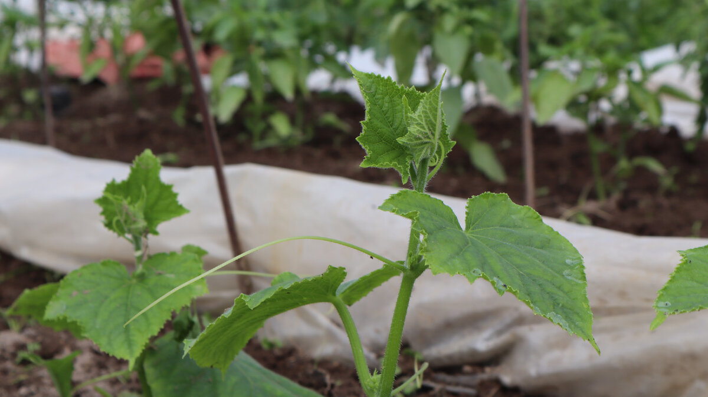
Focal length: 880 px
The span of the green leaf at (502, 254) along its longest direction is 12 centimeters.
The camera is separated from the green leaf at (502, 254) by 46 centimeters.
